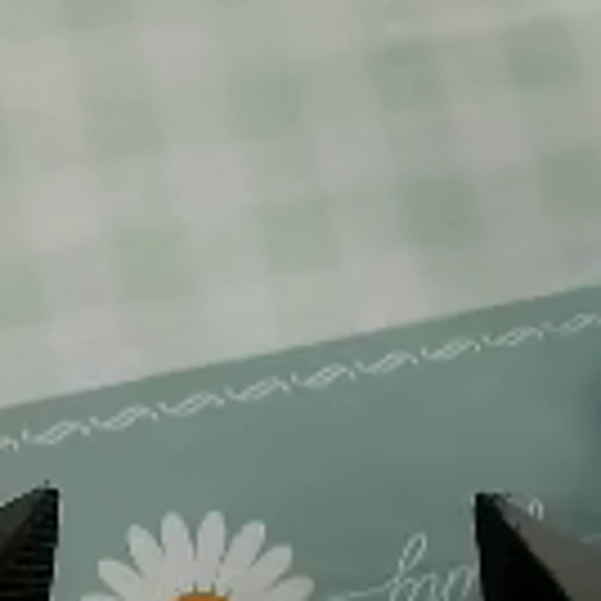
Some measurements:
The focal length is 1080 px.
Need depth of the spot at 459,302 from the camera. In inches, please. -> 22.5
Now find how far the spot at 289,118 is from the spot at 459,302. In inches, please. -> 5.2
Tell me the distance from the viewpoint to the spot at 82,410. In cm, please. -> 53.2
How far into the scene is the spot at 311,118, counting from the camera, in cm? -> 58.1
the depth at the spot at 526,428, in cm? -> 56.3
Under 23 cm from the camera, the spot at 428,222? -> no
